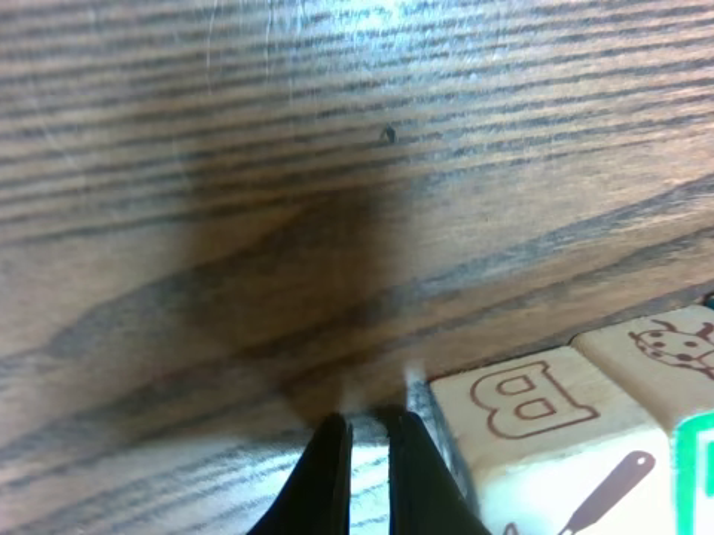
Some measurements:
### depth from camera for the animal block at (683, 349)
About 8.4 centimeters

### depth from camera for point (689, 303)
About 9.8 centimeters

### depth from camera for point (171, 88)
About 7.8 centimeters

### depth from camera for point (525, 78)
About 8.2 centimeters

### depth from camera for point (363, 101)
About 8.1 centimeters

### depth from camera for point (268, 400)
About 9.5 centimeters

